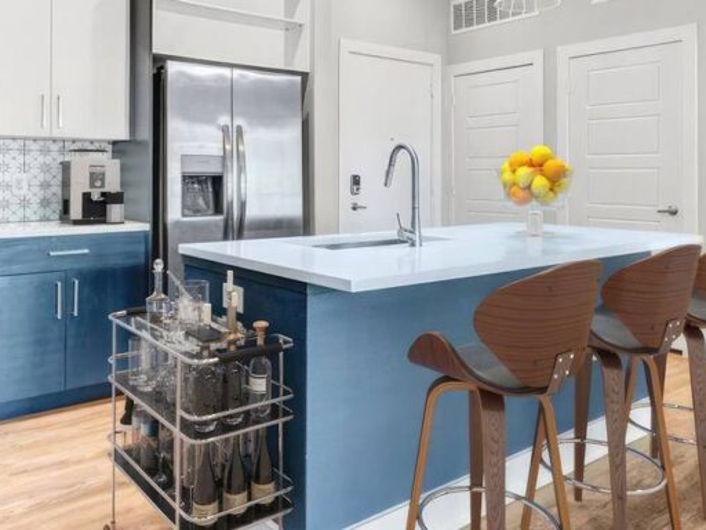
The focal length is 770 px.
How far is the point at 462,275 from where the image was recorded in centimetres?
212

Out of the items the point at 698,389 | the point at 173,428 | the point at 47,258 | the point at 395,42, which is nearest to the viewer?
the point at 173,428

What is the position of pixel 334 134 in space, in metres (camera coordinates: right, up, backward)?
(-0.12, 0.87, -5.15)

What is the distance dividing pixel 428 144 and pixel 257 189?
1927 millimetres

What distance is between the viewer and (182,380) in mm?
2017

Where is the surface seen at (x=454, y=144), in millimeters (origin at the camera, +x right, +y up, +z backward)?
(786, 929, -5875)

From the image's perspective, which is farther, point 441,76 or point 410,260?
point 441,76

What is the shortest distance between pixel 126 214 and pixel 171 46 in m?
1.00

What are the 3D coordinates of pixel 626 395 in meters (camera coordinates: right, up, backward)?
(0.86, -0.41, -2.37)

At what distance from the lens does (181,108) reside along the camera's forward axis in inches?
157

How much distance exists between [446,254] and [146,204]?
7.09ft

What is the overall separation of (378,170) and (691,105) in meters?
2.12

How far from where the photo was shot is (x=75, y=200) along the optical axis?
3929 mm

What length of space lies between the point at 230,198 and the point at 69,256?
87cm

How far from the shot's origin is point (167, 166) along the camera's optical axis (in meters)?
3.97

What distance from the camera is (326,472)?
2172 mm

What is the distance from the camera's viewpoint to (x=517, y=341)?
5.70 feet

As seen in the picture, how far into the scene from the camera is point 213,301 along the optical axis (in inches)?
100

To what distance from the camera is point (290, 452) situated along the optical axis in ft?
7.16

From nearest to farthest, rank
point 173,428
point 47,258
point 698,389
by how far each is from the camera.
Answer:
point 173,428, point 698,389, point 47,258

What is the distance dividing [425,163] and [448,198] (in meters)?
0.37

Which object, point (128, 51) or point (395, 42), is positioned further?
point (395, 42)
